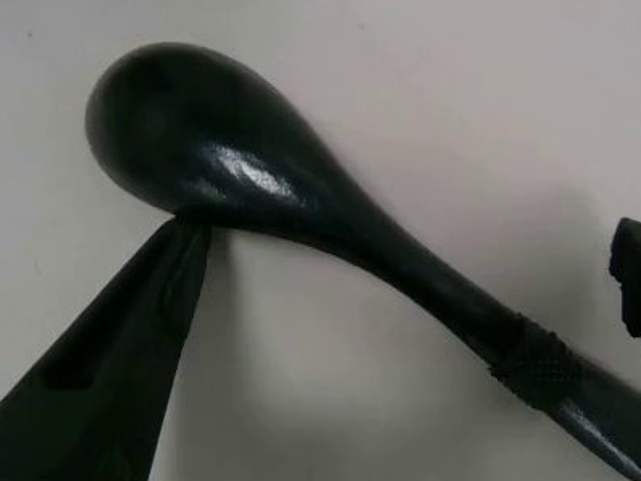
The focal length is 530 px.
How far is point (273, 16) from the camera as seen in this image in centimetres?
13.7

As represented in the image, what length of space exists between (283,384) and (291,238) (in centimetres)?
3.5

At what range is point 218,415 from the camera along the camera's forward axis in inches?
4.75

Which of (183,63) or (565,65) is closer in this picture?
(183,63)

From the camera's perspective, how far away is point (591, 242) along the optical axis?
12.7 centimetres

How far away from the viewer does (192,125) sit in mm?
109

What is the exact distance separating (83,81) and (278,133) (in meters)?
0.057

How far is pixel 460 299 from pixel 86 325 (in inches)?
2.76

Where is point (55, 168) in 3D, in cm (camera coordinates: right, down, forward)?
(-6.2, -1.7, 13.1)

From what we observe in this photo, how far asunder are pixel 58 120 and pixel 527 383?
0.124 metres

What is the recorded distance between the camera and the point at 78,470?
0.067 meters

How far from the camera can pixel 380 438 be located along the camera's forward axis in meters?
0.119

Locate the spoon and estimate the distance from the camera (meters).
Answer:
(267, 183), 0.108 meters

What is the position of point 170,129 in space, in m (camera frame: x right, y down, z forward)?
(-0.030, -0.022, 0.110)

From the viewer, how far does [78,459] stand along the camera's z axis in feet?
0.220

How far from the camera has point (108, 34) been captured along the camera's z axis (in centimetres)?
13.6

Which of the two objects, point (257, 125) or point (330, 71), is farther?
point (330, 71)
